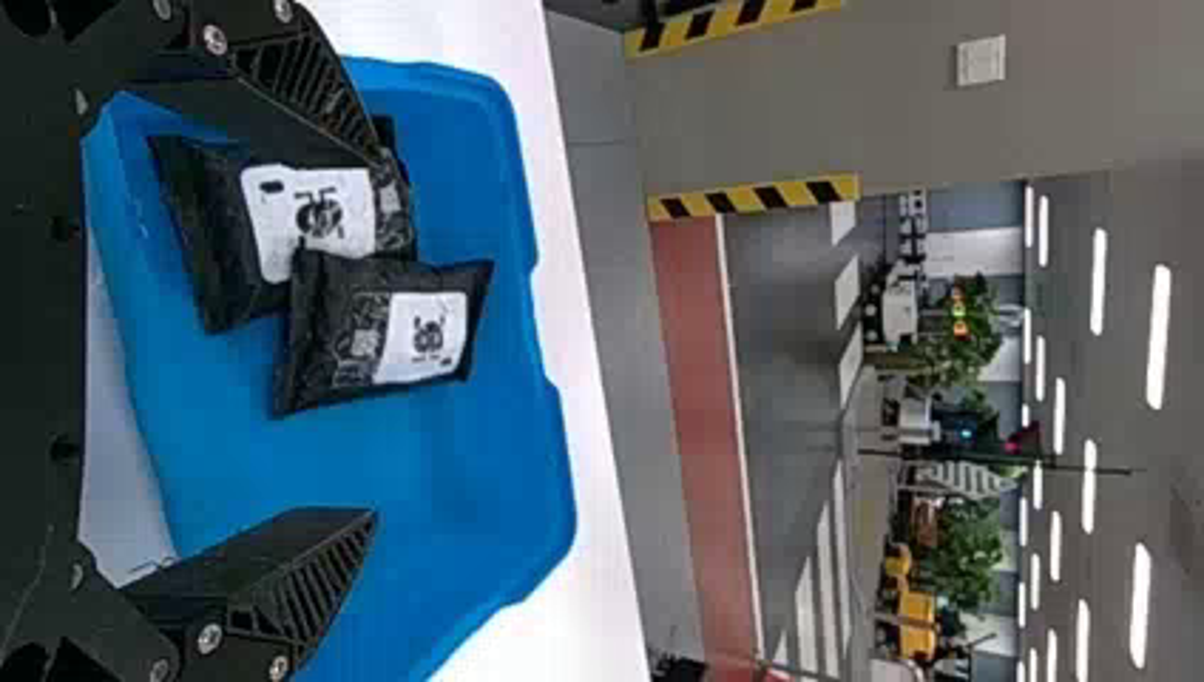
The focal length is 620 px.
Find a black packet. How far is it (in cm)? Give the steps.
Position in the image: (387, 311)
Edges: (378, 392), (389, 259)
Size in the image = √((389 - 378)² + (392 - 259)²) = 133 px
True size ≈ 7.8 cm
Distance from the camera = focal length · true size / size in the image = 620 · 7.8 / 133 = 36.4 cm
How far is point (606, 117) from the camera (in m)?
2.220
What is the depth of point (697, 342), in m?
3.059
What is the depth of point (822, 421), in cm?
584.0
